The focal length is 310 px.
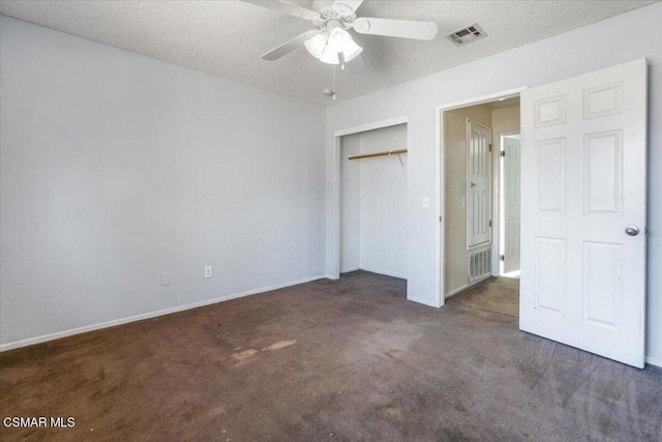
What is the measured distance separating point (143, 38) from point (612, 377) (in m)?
4.41

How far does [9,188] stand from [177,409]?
220cm

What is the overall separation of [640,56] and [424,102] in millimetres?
1706

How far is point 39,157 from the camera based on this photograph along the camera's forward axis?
2510 mm

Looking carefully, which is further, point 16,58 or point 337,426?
point 16,58

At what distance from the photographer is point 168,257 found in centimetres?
318

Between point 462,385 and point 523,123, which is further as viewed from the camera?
point 523,123

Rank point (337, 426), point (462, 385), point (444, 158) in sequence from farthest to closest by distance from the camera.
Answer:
point (444, 158) → point (462, 385) → point (337, 426)

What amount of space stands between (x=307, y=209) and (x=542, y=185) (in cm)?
282

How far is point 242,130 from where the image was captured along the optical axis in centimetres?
372

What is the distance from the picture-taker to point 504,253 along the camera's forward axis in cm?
468

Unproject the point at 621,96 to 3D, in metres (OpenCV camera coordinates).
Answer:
(2.04, -0.87, 2.16)

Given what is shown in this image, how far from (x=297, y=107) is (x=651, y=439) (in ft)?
14.2

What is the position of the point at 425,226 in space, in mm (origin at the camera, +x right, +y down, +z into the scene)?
(1069, 58, 3471)

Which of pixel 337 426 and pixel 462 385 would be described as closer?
pixel 337 426

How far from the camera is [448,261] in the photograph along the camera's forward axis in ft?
12.0

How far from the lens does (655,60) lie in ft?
7.02

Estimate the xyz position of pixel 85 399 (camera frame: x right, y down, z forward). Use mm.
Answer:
(-1466, 1062, 1834)

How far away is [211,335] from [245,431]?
1.26 m

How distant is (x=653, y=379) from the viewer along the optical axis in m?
2.01

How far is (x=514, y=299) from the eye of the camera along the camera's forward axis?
11.8 ft

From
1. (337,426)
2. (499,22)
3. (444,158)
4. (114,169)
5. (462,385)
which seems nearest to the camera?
(337,426)

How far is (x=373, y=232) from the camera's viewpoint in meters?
5.14
